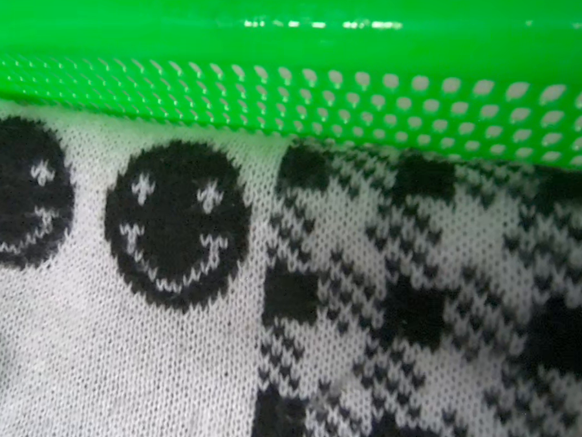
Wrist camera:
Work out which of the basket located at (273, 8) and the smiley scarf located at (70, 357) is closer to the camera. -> The closer one is the basket.
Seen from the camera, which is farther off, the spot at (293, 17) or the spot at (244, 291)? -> That would be the spot at (244, 291).
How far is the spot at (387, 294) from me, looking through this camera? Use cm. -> The depth is 14.1 centimeters.
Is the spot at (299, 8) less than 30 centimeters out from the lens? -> Yep
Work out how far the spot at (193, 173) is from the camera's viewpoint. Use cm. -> Depth: 15.9 centimeters.
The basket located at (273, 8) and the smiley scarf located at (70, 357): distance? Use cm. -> Straight line: 14.1 centimeters.
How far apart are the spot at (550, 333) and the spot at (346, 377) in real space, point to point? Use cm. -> That's roughly 5.7 centimeters.
